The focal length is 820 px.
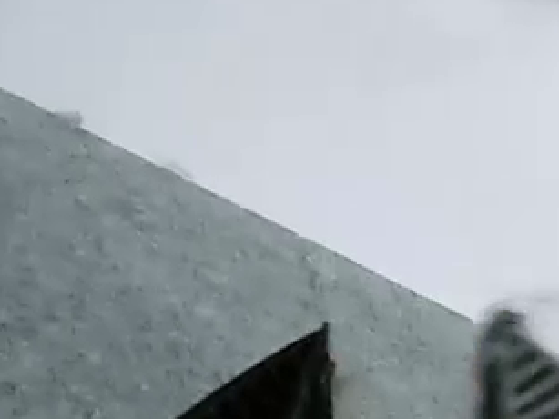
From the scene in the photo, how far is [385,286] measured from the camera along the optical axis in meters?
0.503

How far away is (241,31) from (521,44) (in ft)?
0.500

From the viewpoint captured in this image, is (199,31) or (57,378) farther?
(199,31)

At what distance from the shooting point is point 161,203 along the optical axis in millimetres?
441

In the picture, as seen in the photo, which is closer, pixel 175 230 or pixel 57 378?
pixel 57 378

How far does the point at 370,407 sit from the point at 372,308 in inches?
3.71

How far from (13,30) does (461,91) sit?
23.7 cm

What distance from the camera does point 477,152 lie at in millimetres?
473

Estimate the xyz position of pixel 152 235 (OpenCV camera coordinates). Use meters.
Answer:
(-0.062, 0.013, 0.409)

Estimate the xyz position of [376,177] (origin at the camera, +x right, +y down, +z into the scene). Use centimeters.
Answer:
(5.6, -1.9, 47.8)

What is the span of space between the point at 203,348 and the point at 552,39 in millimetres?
254

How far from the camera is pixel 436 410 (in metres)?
0.415

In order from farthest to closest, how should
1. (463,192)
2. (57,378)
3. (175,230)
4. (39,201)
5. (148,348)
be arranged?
(463,192) → (175,230) → (39,201) → (148,348) → (57,378)

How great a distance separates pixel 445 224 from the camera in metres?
0.495

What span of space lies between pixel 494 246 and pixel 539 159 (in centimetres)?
6.3

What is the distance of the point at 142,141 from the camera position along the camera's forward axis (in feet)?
1.514

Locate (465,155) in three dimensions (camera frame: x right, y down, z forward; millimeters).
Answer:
(109, -32, 473)

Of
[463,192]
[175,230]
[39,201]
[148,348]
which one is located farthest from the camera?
[463,192]

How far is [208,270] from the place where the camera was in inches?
16.18

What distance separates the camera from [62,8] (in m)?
0.426

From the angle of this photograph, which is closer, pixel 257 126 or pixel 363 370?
pixel 363 370

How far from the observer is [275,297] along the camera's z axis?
0.423 m

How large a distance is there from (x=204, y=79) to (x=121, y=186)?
7.2 centimetres
